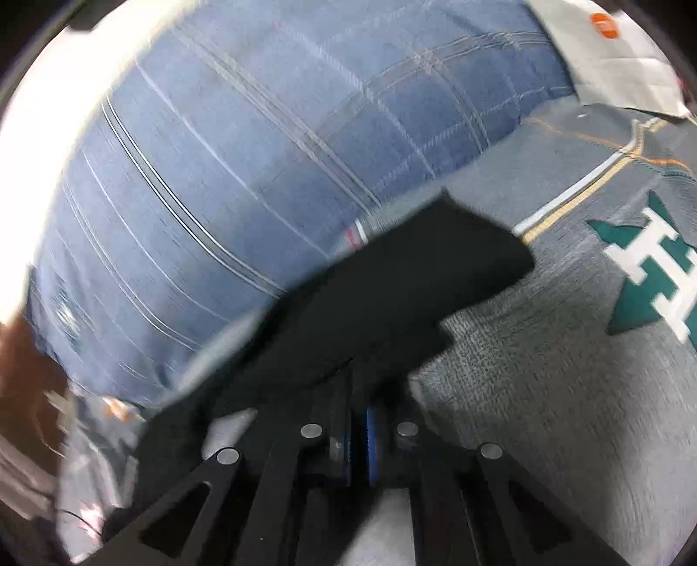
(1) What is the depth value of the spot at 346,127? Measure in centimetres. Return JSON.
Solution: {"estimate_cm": 21.4}
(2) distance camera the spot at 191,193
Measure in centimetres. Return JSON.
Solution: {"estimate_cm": 24.1}
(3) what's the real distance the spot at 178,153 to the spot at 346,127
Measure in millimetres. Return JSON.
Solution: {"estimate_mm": 190}
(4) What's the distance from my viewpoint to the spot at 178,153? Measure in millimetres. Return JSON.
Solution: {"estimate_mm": 220}
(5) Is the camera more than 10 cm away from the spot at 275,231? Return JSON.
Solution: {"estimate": true}
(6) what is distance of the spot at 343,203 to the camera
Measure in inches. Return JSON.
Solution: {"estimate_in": 10.1}
